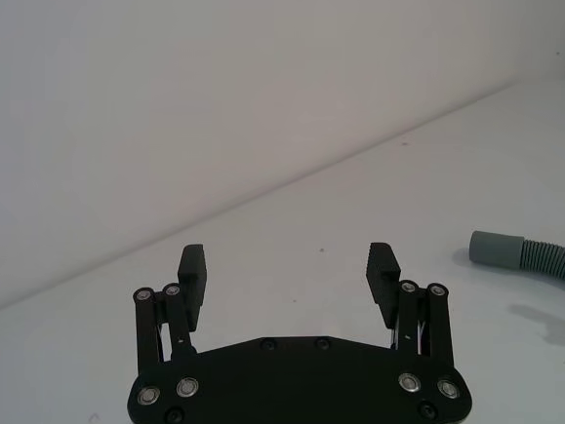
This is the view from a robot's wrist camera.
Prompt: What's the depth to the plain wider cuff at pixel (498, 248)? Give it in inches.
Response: Around 13.9 in.

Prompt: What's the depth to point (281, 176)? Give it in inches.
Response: Around 22.5 in.

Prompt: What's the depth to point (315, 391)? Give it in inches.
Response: Around 3.7 in.

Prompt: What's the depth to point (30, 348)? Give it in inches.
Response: Around 14.4 in.

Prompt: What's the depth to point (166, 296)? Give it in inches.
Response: Around 5.6 in.

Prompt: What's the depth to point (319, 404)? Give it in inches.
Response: Around 3.6 in.

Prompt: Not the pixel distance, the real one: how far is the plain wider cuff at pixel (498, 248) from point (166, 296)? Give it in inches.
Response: Estimated: 12.6 in.

